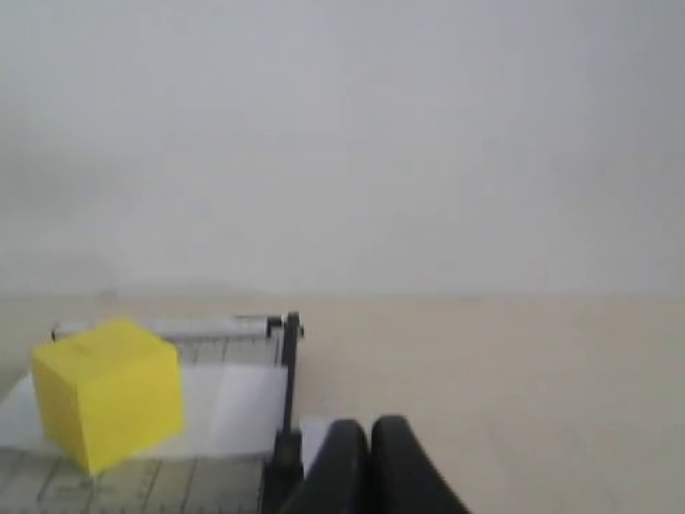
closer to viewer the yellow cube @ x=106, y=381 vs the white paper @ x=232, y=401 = yellow cube
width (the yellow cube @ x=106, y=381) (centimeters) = 8.4
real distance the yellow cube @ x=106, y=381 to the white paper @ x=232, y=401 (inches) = 3.9
